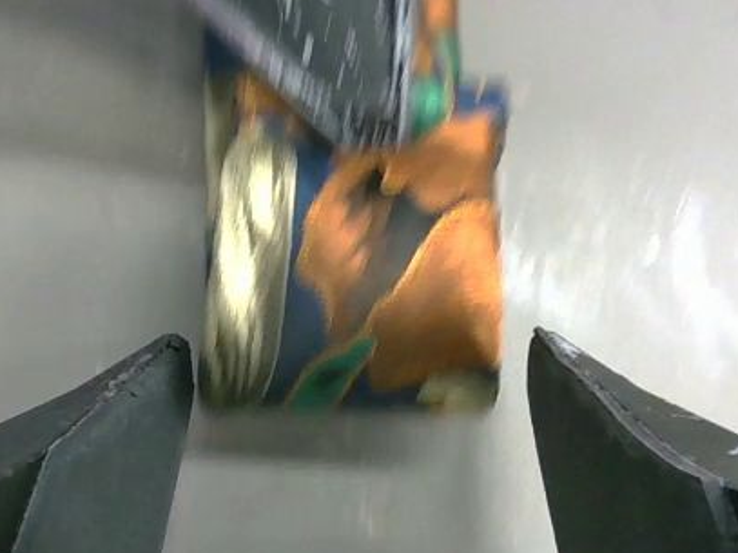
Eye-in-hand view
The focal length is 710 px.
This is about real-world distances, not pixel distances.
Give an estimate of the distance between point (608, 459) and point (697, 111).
Around 0.135 m, point to point.
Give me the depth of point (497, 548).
Maybe 0.165 m.
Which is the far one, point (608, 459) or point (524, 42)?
Point (524, 42) is more distant.
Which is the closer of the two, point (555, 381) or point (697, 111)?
Point (555, 381), I think.
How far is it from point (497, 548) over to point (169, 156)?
About 0.121 m.
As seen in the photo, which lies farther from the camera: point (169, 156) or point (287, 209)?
That's point (169, 156).
